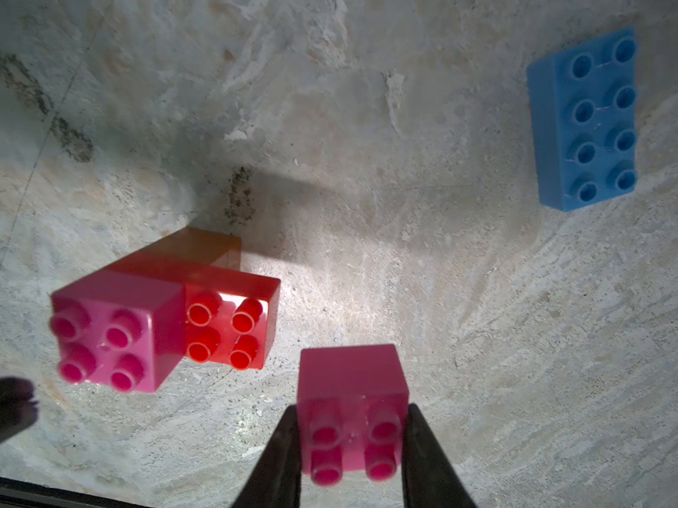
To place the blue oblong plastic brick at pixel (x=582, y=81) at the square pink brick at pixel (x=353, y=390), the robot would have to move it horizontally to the left in the image.
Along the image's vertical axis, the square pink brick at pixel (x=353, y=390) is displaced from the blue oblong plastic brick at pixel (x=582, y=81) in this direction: down.
